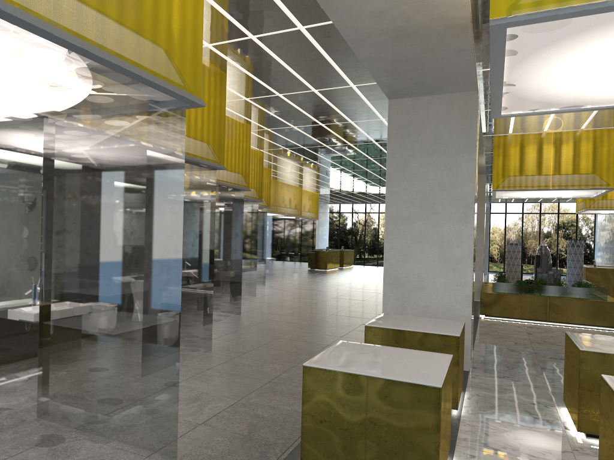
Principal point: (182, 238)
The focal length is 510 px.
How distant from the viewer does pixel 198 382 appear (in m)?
8.50

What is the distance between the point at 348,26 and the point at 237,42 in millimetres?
2545

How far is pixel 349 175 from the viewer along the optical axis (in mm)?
27460

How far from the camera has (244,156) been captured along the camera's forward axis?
1548 centimetres

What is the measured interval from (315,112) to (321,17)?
244 inches

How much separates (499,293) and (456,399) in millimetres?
11360

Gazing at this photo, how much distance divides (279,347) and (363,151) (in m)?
11.5

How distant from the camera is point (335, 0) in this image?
20.5 ft

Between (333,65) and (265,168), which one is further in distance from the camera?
(265,168)

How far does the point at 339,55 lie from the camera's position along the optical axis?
9.59m

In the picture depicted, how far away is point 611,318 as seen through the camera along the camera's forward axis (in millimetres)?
15063

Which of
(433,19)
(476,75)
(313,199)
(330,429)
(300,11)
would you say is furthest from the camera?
(313,199)

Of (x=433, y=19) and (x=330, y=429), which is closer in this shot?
(x=330, y=429)

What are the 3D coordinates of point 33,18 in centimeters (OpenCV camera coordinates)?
(-102, -151, 352)

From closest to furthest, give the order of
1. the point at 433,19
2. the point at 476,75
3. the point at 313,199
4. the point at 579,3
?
the point at 579,3, the point at 433,19, the point at 476,75, the point at 313,199

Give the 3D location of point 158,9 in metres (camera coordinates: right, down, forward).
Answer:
(-0.22, -2.16, 4.84)

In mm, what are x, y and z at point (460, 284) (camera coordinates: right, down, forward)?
(5351, 897, 9873)

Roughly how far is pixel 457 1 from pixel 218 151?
17.3 feet

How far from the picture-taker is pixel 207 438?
6.17 metres

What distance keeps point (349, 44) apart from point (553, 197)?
49.0 feet

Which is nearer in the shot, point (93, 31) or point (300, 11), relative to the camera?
point (93, 31)

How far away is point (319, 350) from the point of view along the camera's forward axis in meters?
11.2

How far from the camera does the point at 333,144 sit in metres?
18.7
